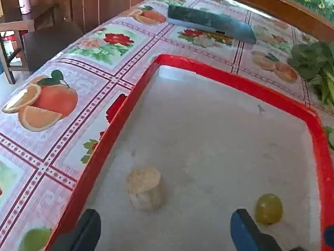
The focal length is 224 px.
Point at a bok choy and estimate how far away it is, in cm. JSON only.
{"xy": [331, 76], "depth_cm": 27.4}
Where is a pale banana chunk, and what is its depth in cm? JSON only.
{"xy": [144, 188], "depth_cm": 14.5}
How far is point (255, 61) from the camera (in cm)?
31.1
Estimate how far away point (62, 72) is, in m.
0.220
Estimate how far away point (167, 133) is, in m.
0.201
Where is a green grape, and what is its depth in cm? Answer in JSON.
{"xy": [268, 208], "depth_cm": 15.5}
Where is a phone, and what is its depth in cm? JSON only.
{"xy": [210, 23], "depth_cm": 34.3}
